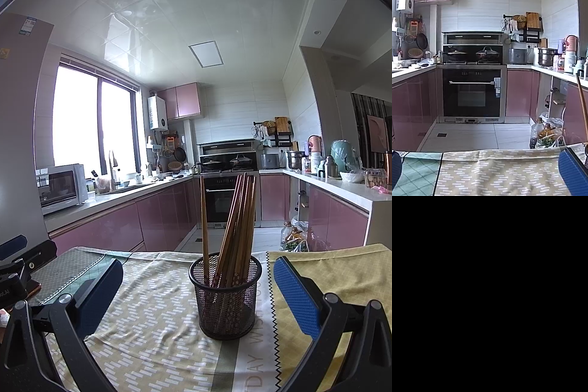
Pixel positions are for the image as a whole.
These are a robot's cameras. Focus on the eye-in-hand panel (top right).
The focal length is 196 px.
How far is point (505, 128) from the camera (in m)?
2.47
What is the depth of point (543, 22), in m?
2.77
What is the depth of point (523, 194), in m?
0.30
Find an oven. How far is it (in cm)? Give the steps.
Location: (472, 93)
Edge pixels: (442, 92), (505, 94)
Size in the image = sqrt((505 - 442)^2 + (94 - 92)^2) = 63 px
Real size ≈ 82.6 cm
Depth = focal length * real size / size in the image = 196 * 82.6 / 63 = 257.0 cm
